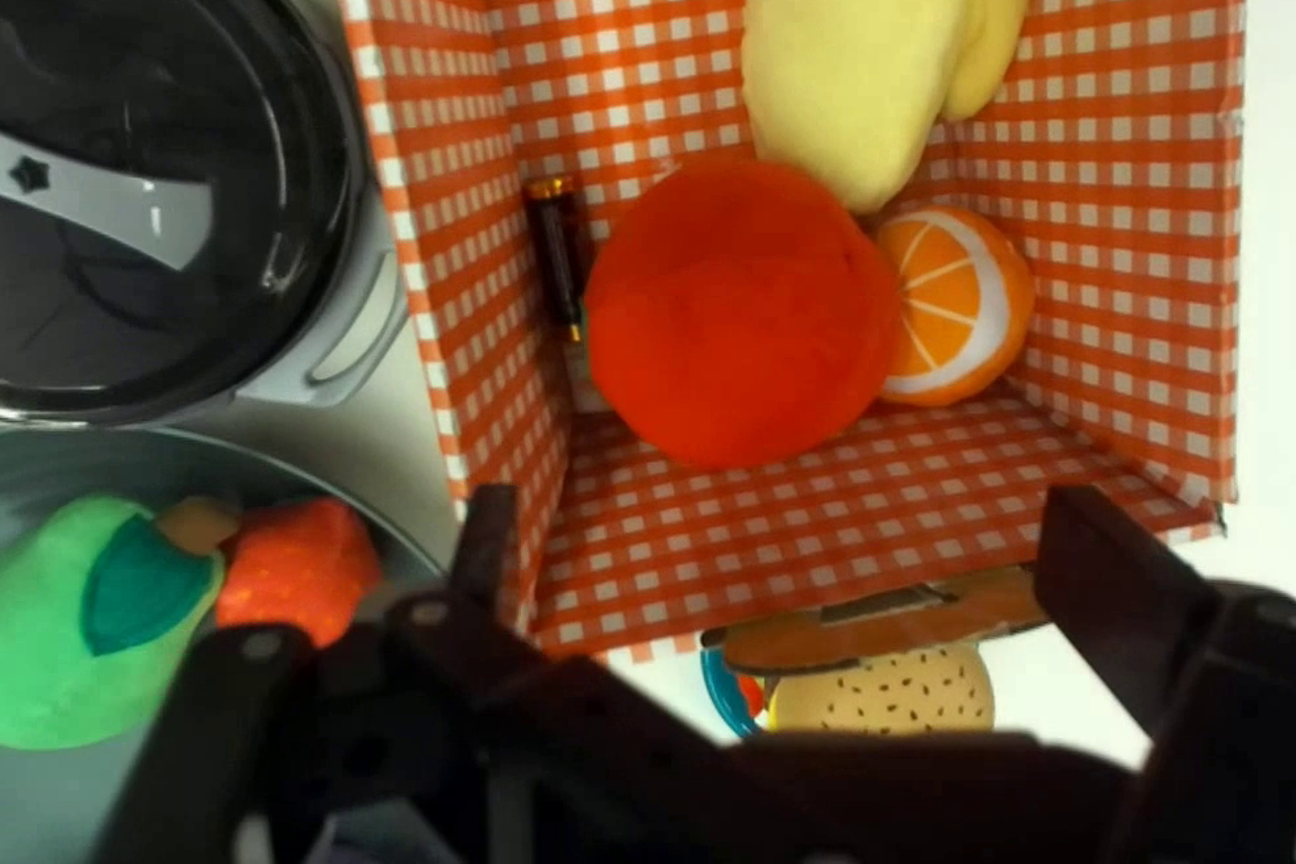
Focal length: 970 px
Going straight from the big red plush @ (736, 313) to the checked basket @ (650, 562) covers 70 millimetres.
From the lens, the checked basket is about 252 millimetres away.
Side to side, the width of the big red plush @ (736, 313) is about 77 millimetres.
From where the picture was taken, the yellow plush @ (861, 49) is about 236 millimetres away.
